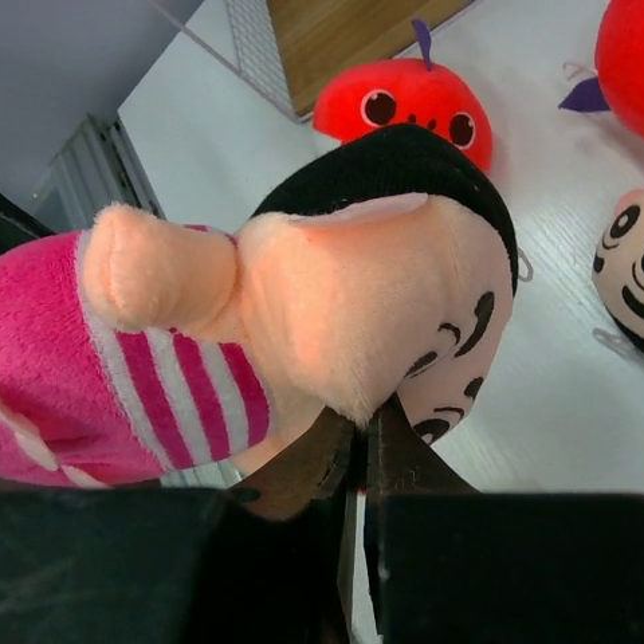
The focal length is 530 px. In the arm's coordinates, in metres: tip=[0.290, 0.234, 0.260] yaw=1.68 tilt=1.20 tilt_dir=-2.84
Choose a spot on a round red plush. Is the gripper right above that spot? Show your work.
Round red plush: pixel (432, 99)
Going straight down, the gripper lands at: (367, 394)
Error right in the image ~ -0.027 m (measured in the arm's xy plane; from this camera angle, the point appears right of the landing spot)
Error up in the image ~ 0.208 m
Image right, in the arm's axes = (cos(yaw), sin(yaw)) = (cos(1.68), sin(1.68)) = (-0.109, 0.994)
Image up, in the arm's axes = (-sin(yaw), cos(yaw)) = (-0.994, -0.109)
Move = error right * image right + error up * image up = -0.027 * (-0.109, 0.994) + 0.208 * (-0.994, -0.109) = (-0.204, -0.050) m
New position = tip + move = (0.290, 0.234) + (-0.204, -0.050) = (0.086, 0.184) m
Distance to move = sqrt((-0.204)**2 + (-0.050)**2) = 0.210 m
Lined up (within 0.02 m)? 0.210 >= 0.02, so no
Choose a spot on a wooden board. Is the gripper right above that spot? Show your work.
Wooden board: pixel (325, 36)
Going straight down, the gripper lands at: (367, 394)
Error right in the image ~ -0.153 m
Error up in the image ~ 0.372 m
Image right, in the arm's axes = (cos(yaw), sin(yaw)) = (cos(1.68), sin(1.68)) = (-0.109, 0.994)
Image up, in the arm's axes = (-sin(yaw), cos(yaw)) = (-0.994, -0.109)
Move = error right * image right + error up * image up = -0.153 * (-0.109, 0.994) + 0.372 * (-0.994, -0.109) = (-0.353, -0.193) m
New position = tip + move = (0.290, 0.234) + (-0.353, -0.193) = (-0.063, 0.041) m
Distance to move = sqrt((-0.353)**2 + (-0.193)**2) = 0.402 m
Lined up (within 0.02 m)? 0.402 >= 0.02, so no
